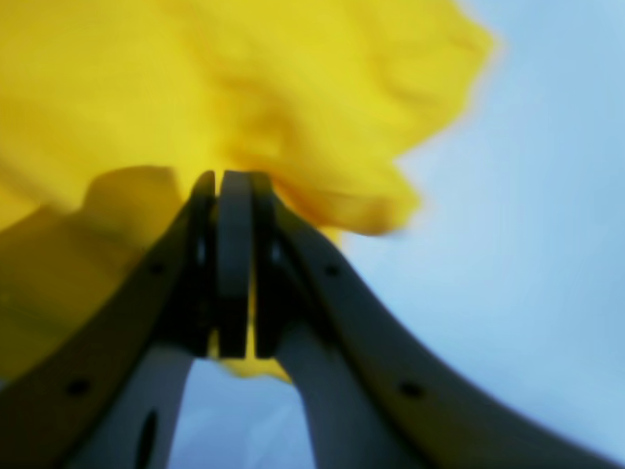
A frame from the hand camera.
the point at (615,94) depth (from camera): 28.5 cm
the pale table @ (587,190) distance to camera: 30.6 cm
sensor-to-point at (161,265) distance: 8.1 cm
